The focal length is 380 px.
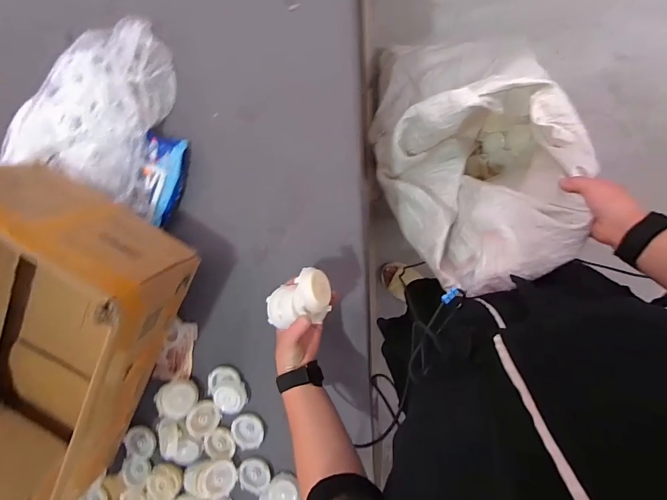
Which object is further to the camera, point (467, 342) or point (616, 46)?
point (616, 46)

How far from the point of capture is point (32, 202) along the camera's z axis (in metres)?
0.498

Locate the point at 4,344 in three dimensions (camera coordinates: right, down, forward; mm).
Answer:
(-602, 172, 695)

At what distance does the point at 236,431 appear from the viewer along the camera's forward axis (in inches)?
26.71

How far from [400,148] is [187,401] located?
617mm

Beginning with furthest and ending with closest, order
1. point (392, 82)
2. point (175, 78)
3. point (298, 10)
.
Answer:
1. point (392, 82)
2. point (175, 78)
3. point (298, 10)

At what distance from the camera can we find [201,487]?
0.656m

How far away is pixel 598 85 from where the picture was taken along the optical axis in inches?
46.95

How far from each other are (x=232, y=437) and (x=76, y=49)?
69.1 cm

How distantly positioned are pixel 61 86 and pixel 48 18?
0.374 metres

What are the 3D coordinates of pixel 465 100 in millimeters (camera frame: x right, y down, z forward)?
(227, -258, 655)

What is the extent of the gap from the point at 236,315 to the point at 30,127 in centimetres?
43.7

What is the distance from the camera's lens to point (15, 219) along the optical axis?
0.471m

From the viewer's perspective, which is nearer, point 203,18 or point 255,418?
point 203,18

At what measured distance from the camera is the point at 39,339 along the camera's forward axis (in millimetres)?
732

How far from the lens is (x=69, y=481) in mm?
551

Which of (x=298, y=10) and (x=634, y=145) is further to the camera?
(x=634, y=145)

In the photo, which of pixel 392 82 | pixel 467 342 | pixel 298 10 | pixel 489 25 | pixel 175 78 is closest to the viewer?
pixel 467 342

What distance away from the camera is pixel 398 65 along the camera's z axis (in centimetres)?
109.1

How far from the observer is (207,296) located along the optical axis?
0.665 meters

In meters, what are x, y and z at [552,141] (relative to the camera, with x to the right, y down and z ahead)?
(0.330, -0.163, 0.571)

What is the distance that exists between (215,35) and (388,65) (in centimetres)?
65.8

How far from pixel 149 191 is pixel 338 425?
473 mm
